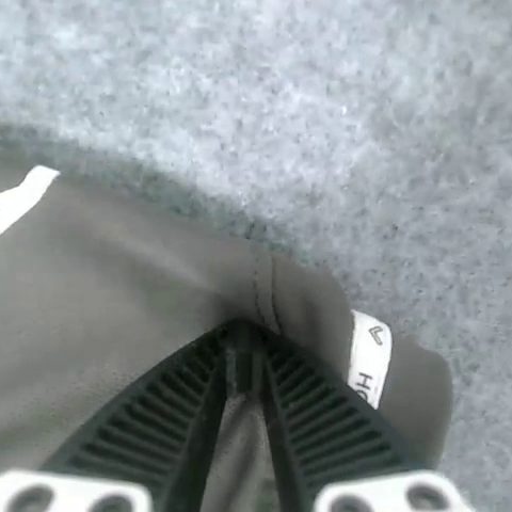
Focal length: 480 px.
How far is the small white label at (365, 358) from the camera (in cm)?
13.5
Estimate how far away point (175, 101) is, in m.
0.113
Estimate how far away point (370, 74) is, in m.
0.116
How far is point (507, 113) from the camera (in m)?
0.121
